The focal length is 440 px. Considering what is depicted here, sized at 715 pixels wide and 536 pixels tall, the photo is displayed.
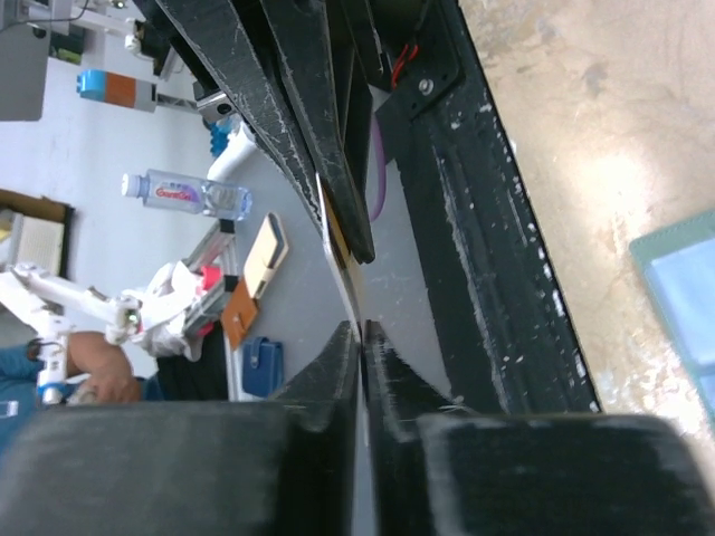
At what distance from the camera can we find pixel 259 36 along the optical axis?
4.90 inches

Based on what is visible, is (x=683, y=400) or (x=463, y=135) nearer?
(x=683, y=400)

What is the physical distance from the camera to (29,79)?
0.94 metres

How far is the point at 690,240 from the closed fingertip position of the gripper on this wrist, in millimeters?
188

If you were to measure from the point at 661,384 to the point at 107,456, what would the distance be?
28.8 cm

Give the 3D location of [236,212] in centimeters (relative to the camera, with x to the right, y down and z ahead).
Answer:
(-21.3, -10.2, 71.9)

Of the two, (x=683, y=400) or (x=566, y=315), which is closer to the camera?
(x=683, y=400)

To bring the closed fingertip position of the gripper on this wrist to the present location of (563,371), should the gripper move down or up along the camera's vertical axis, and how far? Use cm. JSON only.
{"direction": "down", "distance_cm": 4.6}

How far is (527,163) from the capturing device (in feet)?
1.06

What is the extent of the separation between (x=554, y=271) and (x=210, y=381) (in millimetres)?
766

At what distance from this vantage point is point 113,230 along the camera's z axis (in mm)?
2323

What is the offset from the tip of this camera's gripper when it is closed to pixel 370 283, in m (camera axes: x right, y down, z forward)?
(0.005, -0.010, 0.301)

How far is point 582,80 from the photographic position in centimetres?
29.3

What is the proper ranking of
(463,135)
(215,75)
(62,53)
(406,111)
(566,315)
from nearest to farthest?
(215,75), (566,315), (463,135), (406,111), (62,53)

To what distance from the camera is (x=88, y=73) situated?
596 millimetres

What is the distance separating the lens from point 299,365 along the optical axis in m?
0.55

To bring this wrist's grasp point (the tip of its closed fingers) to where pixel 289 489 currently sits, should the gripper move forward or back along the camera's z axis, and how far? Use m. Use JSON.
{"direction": "back", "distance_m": 0.115}

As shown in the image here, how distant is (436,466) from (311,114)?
118mm

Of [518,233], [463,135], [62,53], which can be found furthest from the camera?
[62,53]

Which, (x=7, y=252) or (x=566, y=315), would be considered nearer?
(x=566, y=315)

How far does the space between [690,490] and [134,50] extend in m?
1.72

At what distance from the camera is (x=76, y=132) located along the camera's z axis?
2369mm

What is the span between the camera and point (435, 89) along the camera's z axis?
0.39m

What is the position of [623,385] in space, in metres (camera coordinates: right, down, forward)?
(0.154, 0.067, 0.261)

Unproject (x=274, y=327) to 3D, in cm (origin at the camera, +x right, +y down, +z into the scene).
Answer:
(-12.8, 7.4, 61.4)

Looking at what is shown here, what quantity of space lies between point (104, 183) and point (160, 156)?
34.2 centimetres

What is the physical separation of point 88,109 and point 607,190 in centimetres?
287.8
